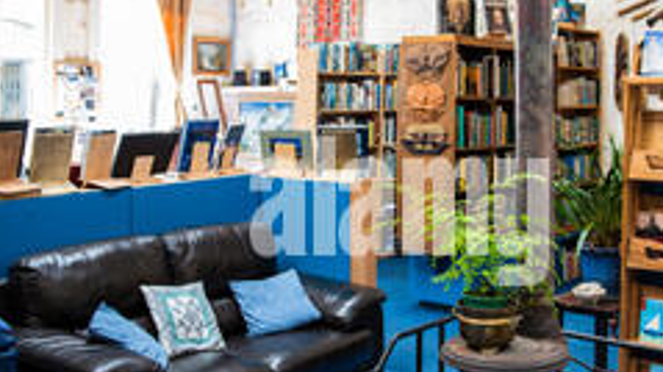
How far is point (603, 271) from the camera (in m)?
5.26
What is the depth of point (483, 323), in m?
2.94
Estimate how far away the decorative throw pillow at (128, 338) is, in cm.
409.0
